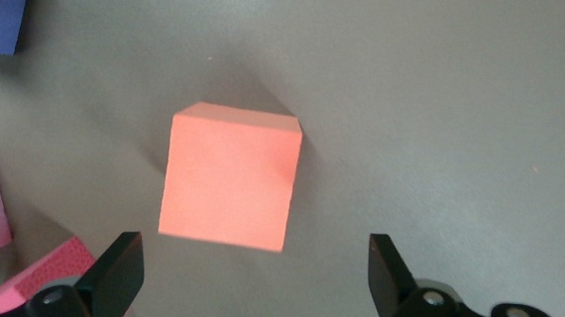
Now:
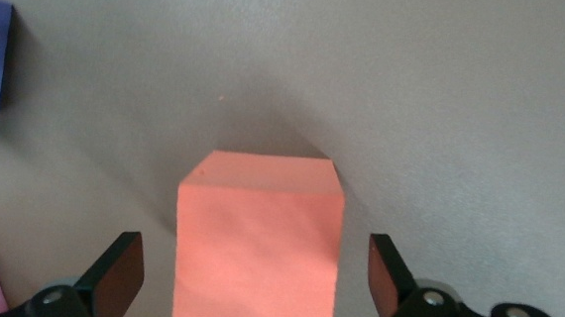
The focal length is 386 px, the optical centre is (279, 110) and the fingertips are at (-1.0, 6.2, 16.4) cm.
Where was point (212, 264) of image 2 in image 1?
[194, 182]
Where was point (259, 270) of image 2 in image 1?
[231, 188]
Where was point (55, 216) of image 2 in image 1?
[57, 148]
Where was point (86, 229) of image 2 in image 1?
[84, 162]
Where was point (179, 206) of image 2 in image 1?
[173, 133]
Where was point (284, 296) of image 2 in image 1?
[250, 210]
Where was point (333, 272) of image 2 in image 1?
[289, 193]
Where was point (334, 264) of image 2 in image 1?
[290, 188]
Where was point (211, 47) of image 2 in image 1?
[205, 15]
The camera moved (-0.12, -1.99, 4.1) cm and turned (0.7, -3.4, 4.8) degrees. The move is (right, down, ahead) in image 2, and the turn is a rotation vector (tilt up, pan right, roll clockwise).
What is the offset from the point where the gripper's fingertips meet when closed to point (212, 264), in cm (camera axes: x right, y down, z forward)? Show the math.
Same point in image 1: (194, 182)
Lens distortion: small
Corrected for the turn = (194, 182) rotated by (-0.7, 3.4, -4.8) degrees = (224, 192)
Parallax in y = 192 - 264 = -72 px
Pixels from centre = 192 - 110 = 82 px
Depth = (focal length · move down - pixels from centre · move ahead) / parallax = (386 · (-1.99) - 82 · 4.1) / (-72) = (-768.14 - 336.2) / (-72) = -1104.34 / (-72) = 15.3 cm
Right of the camera = (x - centre x) · depth / focal length = (212 - 279) · 15.3 / 386 = -2.7 cm
Down from the camera = (y - centre y) · depth / focal length = (264 - 110) · 15.3 / 386 = 6.1 cm
From the fingertips = (right, down, depth) - fingertips = (-2.7, 6.1, 15.3) - (-1.0, 6.2, 16.4) = (-1.7, -0.1, -1.1) cm
Between the fingers? yes
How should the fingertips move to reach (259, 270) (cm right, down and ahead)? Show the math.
Same point in image 1: (231, 188)
Lens distortion: small
Corrected for the turn = (231, 188) rotated by (-0.7, 3.4, -4.8) degrees = (261, 195)
Parallax in y = 195 - 270 = -75 px
Pixels from centre = 195 - 110 = 85 px
Depth = (focal length · move down - pixels from centre · move ahead) / parallax = (386 · (-1.99) - 85 · 4.1) / (-75) = (-768.14 - 348.5) / (-75) = -1116.64 / (-75) = 14.9 cm
Right of the camera = (x - centre x) · depth / focal length = (259 - 279) · 14.9 / 386 = -0.8 cm
Down from the camera = (y - centre y) · depth / focal length = (270 - 110) · 14.9 / 386 = 6.2 cm
From the fingertips = (right, down, depth) - fingertips = (-0.8, 6.2, 14.9) - (-1.0, 6.2, 16.4) = (0.2, 0.0, -1.5) cm
Between the fingers? yes
